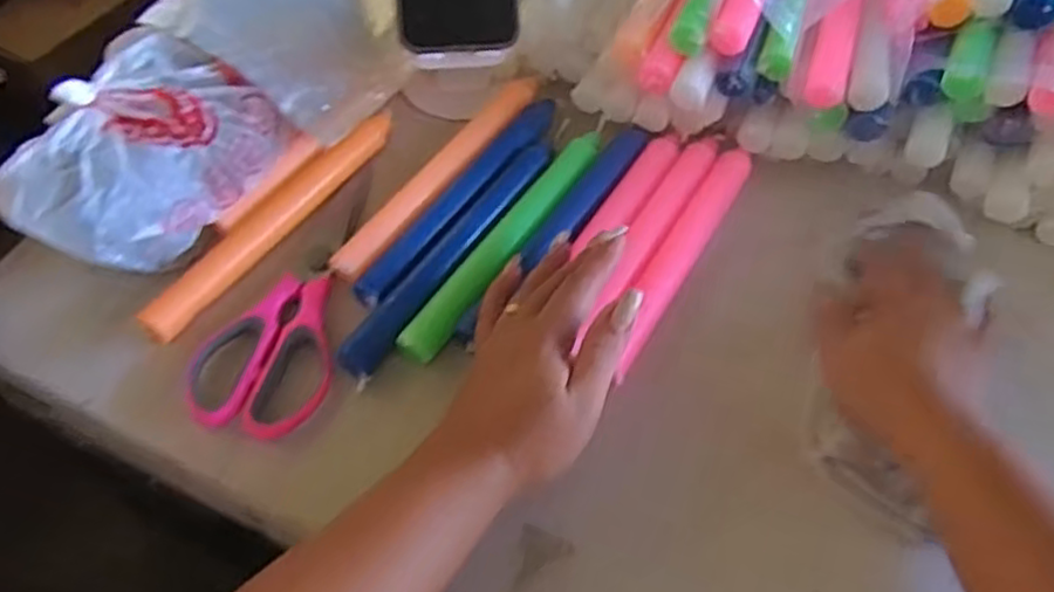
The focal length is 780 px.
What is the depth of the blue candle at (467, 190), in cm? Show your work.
Opposite edges: (553, 101), (358, 298)
True span ≈ 18.1 cm
Span in the image = √((553 - 358)² + (298 - 101)²) = 277 px
Distance from the camera = focal length · true span / span in the image = 780 · 18.1 / 277 = 51.0 cm
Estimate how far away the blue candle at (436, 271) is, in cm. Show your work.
Opposite edges: (544, 139), (350, 373)
True span ≈ 18.7 cm
Span in the image = √((544 - 350)² + (373 - 139)²) = 304 px
Distance from the camera = focal length · true span / span in the image = 780 · 18.7 / 304 = 48.0 cm
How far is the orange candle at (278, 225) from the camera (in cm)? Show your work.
Opposite edges: (148, 333), (390, 112)
True span ≈ 21.0 cm
Span in the image = √((390 - 148)² + (333 - 112)²) = 328 px
Distance from the camera = focal length · true span / span in the image = 780 · 21.0 / 328 = 49.9 cm
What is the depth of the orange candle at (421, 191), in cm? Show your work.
Opposite edges: (337, 274), (534, 78)
True span ≈ 18.5 cm
Span in the image = √((534 - 337)² + (274 - 78)²) = 278 px
Distance from the camera = focal length · true span / span in the image = 780 · 18.5 / 278 = 51.9 cm
